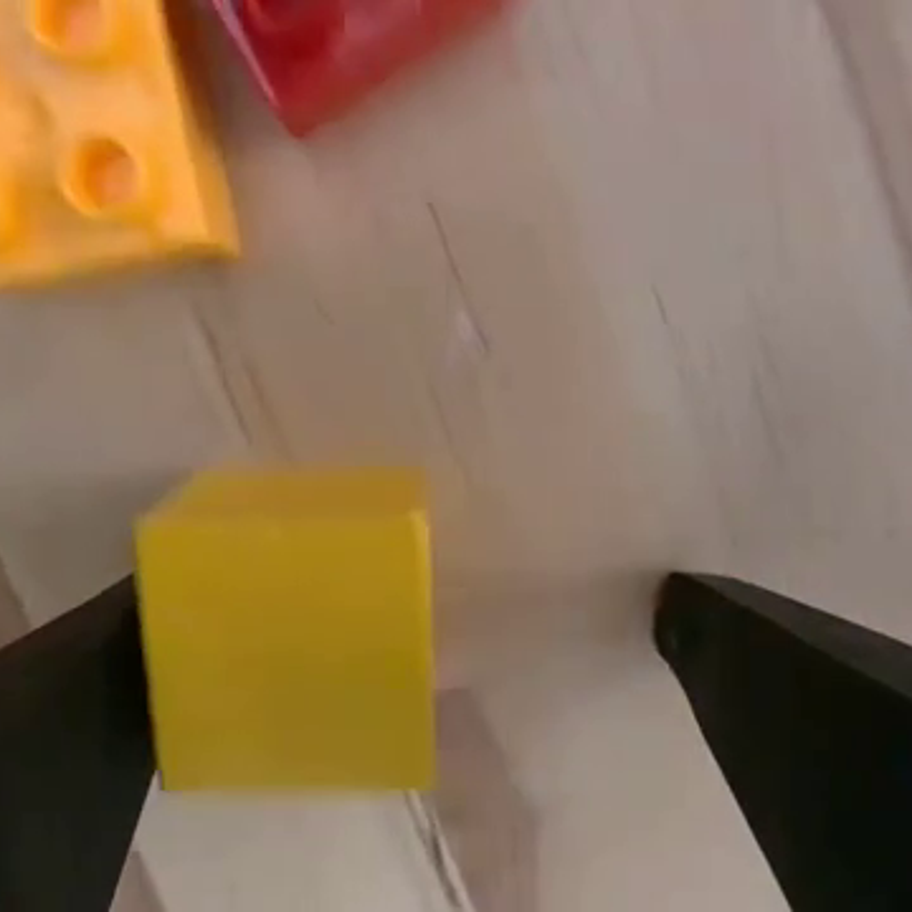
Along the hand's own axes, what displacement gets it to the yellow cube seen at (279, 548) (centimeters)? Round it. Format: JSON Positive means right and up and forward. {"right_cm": -2, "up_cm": 2, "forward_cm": -2}
